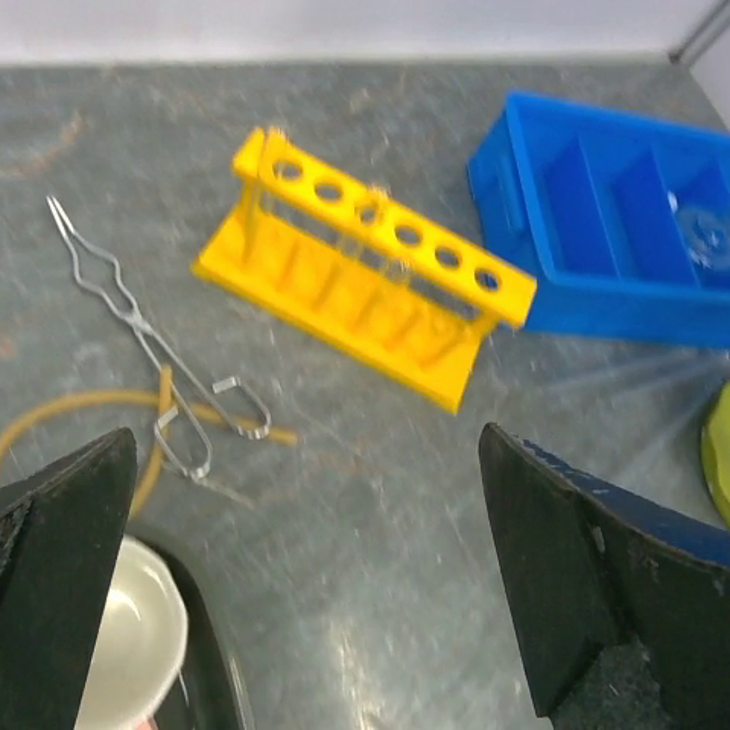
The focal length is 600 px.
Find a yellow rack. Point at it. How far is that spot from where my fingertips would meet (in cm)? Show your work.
Where the fingertips would meet: pixel (307, 441), depth ≈ 14.9 cm
Yellow rack: pixel (314, 244), depth ≈ 49.0 cm
Ahead = object depth - fingertip depth = 49.0 - 14.9 = 34.1 cm
Right of the fingertips ≈ 0.1 cm
Down from the fingertips ≈ -11.9 cm
Straight-line distance = √(ahead² + right² + down²) = √(34.1² + 0.1² + (-11.9)²) = 36.1 cm
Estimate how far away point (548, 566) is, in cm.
10.6
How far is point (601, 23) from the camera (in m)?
0.717
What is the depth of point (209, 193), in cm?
50.0
